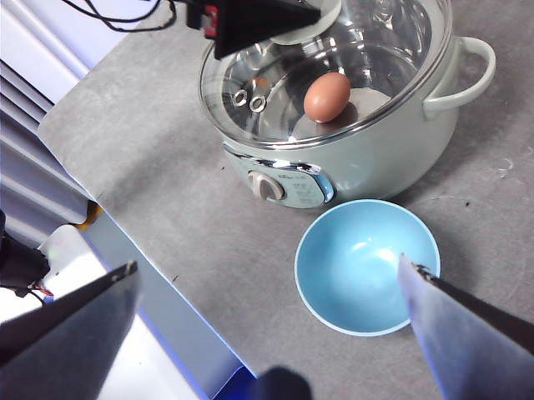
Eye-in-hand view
Q: Should the gripper move up or down in the image if it needs to get away from the brown egg?
A: Down
Q: Determine whether the gripper lies to the right or left of the brown egg in image coordinates.
A: Left
Q: Which way should someone move the lid so it appears centred left-to-right in the photo, with the camera unchanged?
A: Left
